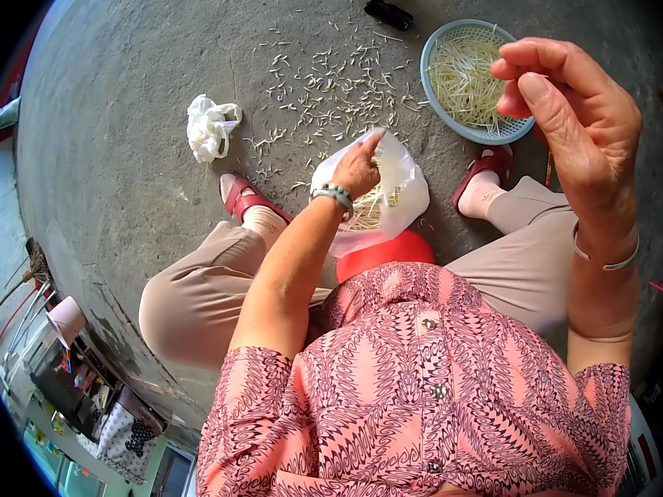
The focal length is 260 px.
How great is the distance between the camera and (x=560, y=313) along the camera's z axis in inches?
8.94

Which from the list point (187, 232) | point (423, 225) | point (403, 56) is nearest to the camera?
point (403, 56)

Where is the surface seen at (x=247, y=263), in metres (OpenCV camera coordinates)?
(-0.136, 0.025, 0.398)

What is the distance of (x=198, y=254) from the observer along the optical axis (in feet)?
1.105

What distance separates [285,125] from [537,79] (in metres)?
0.575

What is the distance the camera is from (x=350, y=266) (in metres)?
0.612

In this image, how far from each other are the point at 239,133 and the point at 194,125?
14.3 cm

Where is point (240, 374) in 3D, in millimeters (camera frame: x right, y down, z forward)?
(-81, 107, 189)

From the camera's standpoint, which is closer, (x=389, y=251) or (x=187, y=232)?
(x=389, y=251)

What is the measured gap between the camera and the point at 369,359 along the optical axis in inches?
7.26

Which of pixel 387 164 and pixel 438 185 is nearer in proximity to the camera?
pixel 387 164

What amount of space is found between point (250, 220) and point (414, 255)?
0.384 meters

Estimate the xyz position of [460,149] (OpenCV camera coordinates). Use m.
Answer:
(0.309, -0.244, 0.529)

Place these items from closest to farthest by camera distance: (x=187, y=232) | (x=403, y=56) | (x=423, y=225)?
(x=403, y=56), (x=423, y=225), (x=187, y=232)

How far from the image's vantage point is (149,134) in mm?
616

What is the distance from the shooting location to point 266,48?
0.471 meters

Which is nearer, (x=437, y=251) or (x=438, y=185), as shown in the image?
(x=438, y=185)

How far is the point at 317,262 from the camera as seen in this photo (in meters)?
0.328

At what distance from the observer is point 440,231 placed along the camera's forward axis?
619mm

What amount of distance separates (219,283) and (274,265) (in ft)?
0.316

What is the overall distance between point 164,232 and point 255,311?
2.436 feet

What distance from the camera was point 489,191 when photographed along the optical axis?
46.0 centimetres

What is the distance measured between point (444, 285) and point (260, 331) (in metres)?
0.229
